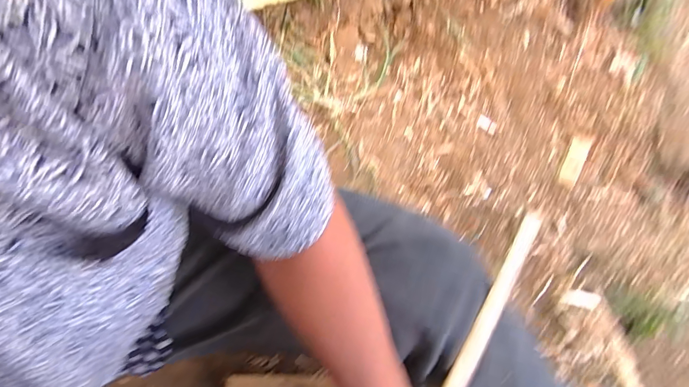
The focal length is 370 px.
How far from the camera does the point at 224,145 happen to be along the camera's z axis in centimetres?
20.1

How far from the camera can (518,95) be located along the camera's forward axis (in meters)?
0.675

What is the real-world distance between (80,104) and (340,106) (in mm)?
434

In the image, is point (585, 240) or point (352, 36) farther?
point (585, 240)

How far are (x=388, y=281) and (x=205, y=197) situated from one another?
0.645 feet

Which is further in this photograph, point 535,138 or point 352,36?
point 535,138

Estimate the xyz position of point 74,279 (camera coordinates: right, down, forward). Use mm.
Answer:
(-169, 54, 232)

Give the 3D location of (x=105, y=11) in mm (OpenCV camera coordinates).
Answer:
(-79, -60, 123)

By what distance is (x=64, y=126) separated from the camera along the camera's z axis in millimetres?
139

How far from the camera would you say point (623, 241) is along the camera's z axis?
0.682 meters

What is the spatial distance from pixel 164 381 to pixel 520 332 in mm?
459

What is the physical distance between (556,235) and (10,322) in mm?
702

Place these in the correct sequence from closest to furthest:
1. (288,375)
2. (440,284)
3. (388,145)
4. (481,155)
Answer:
1. (440,284)
2. (288,375)
3. (388,145)
4. (481,155)

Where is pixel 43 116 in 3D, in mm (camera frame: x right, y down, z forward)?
(-105, -27, 130)

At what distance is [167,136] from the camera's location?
169 mm

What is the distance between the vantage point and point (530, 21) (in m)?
0.691

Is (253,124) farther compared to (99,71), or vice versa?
(253,124)

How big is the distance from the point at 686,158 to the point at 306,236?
788mm

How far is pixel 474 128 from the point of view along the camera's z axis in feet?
2.058

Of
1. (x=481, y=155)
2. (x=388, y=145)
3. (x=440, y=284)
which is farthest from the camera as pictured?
(x=481, y=155)

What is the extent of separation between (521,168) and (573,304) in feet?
0.774

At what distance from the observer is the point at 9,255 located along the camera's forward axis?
18.4cm

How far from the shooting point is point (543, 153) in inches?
26.59
